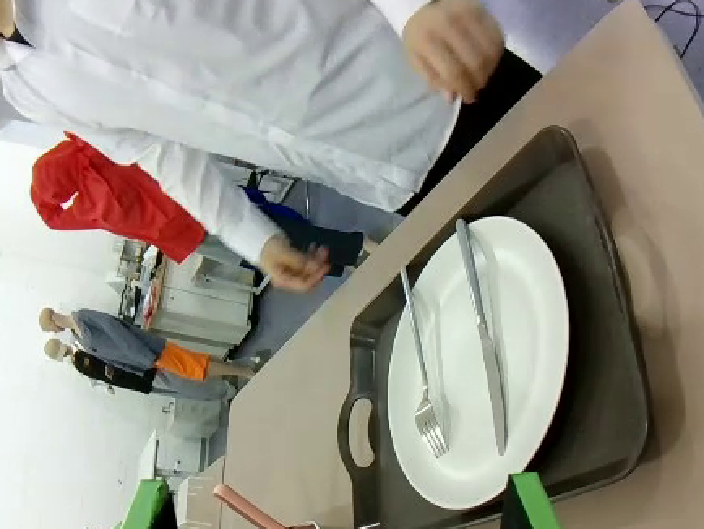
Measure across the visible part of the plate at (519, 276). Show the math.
Physical size ≈ 25.5 cm
Edges: (449, 508), (507, 217)
Size in the image = sqrt((507 - 449)^2 + (508 - 217)^2) = 297 px
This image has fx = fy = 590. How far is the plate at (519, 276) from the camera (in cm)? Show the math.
Distance from the camera = focal length * physical size / size in the image = 590 * 25.5 / 297 = 50.7 cm
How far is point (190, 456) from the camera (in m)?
5.495
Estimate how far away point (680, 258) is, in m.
0.343
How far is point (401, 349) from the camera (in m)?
0.615
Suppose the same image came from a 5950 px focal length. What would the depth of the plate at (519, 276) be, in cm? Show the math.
Distance from the camera = focal length * physical size / size in the image = 5950 * 25.5 / 297 = 510.9 cm
